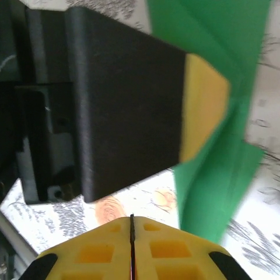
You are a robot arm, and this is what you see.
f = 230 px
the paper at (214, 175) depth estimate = 12.8 centimeters
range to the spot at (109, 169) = 7.3 centimeters
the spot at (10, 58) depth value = 6.3 centimeters
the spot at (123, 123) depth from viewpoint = 6.9 centimeters
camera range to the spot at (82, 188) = 7.8 centimeters
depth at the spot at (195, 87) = 7.2 centimeters
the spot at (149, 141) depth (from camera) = 7.3 centimeters
